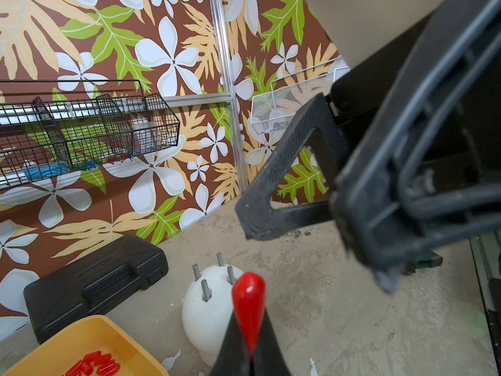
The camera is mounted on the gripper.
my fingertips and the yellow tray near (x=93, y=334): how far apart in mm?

403

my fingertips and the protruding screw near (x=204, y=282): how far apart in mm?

217

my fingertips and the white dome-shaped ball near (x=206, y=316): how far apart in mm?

227

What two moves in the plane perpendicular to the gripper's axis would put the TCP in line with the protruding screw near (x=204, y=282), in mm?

64 to the left / 154 down

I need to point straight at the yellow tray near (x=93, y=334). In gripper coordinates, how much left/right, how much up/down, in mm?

259 to the left / 274 down

